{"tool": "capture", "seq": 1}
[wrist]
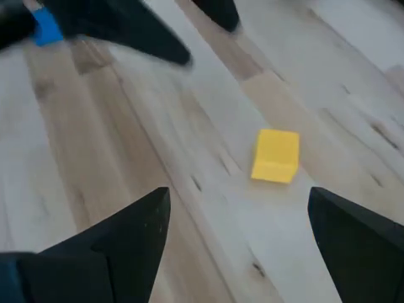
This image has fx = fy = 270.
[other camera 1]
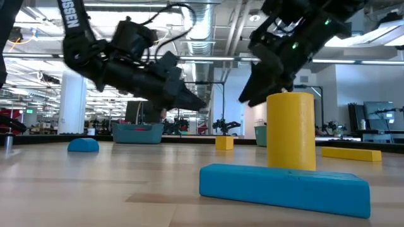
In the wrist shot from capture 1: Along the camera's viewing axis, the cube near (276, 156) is 19.0 centimeters out.
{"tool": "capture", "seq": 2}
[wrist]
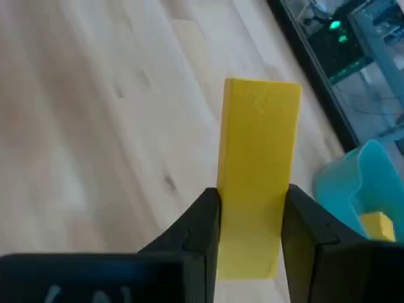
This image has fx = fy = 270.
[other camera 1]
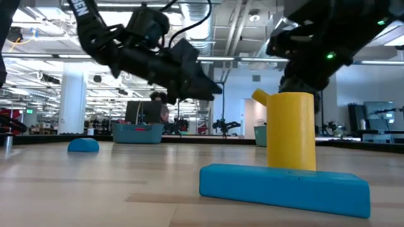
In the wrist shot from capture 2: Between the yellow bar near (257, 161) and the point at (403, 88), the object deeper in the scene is the point at (403, 88).
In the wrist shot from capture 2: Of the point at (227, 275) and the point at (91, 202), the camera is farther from the point at (91, 202).
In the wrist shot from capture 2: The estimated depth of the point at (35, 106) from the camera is 16.2 centimeters.
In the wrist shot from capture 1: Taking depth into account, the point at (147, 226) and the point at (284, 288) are 13.7 centimeters apart.
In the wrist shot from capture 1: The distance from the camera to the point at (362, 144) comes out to 22.2 centimeters.
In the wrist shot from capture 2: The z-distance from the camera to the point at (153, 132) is 20.4 centimeters.
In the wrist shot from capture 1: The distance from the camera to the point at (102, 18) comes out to 15.8 centimeters.
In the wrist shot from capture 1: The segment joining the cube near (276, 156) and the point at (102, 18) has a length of 13.8 centimeters.
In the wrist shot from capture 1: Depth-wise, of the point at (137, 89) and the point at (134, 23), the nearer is the point at (134, 23).
